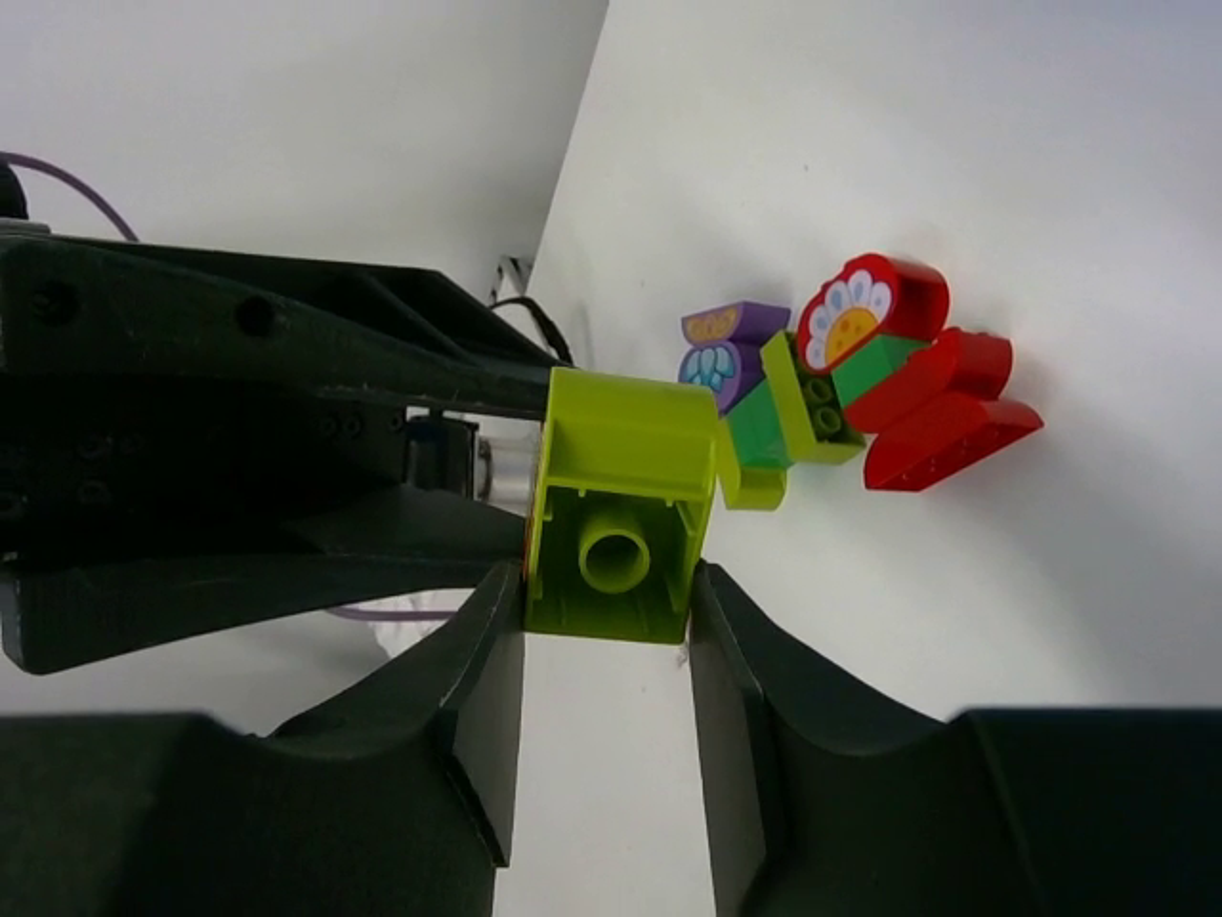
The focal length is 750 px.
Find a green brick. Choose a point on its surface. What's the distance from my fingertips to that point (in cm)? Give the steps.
Where the fingertips would meet: at (610, 577), depth ~ 14.9 cm
Green brick: at (888, 352), depth ~ 30.6 cm
Ahead = object depth - fingertip depth = 30.6 - 14.9 = 15.7 cm
Right of the fingertips ~ 11.0 cm
Down from the fingertips ~ -6.9 cm
Straight-line distance = sqrt(ahead**2 + right**2 + down**2) = sqrt(15.7**2 + 11.0**2 + (-6.9)**2) = 20.4 cm
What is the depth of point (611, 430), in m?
0.135
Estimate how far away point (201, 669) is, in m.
1.228
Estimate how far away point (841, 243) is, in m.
0.375
